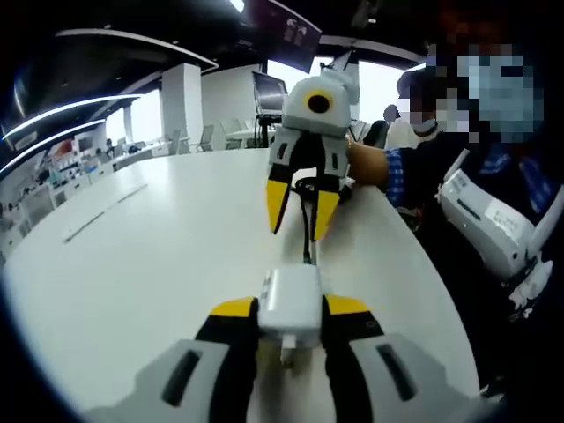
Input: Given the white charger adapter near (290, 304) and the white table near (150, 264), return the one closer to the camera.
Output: The white charger adapter
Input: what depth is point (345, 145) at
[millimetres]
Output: 201 mm
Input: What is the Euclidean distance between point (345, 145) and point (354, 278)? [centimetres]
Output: 14.6 cm
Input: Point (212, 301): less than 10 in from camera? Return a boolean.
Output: True
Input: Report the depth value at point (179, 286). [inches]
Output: 5.4 in
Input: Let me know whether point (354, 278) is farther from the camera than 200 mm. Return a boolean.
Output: False
